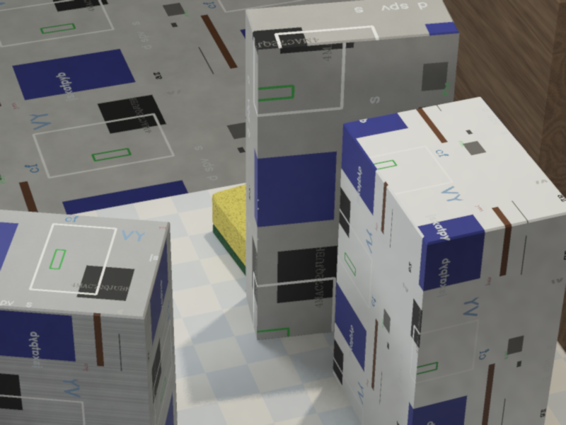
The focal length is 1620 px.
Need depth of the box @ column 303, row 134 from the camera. 785 millimetres
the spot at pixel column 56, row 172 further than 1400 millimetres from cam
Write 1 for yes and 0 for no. 1
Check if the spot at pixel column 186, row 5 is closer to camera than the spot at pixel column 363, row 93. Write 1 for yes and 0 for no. 0
